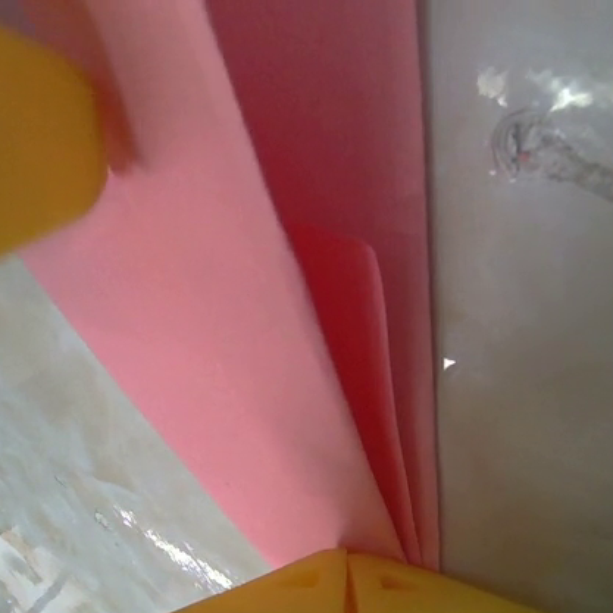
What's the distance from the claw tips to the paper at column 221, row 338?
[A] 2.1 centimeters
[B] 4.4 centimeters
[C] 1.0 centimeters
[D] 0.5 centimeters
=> [B] 4.4 centimeters
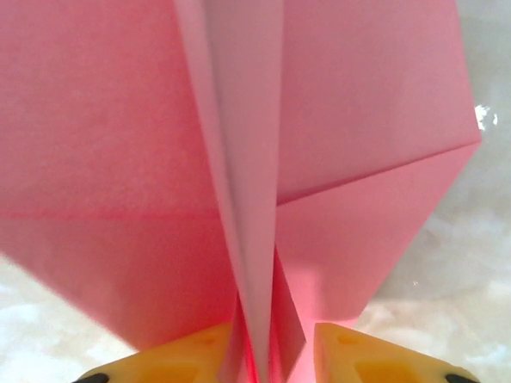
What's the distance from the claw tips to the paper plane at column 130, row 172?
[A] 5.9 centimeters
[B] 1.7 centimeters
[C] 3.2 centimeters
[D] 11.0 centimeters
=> [A] 5.9 centimeters
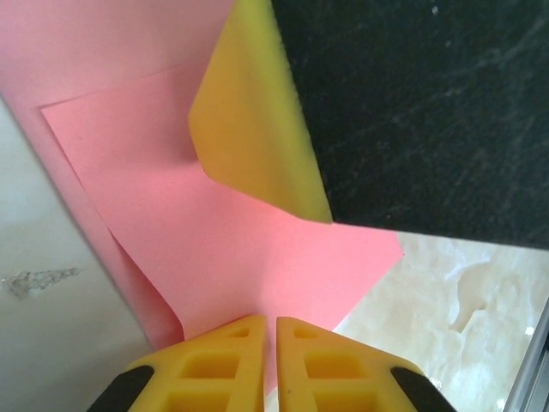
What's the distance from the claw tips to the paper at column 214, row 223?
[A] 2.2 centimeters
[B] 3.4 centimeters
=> [B] 3.4 centimeters
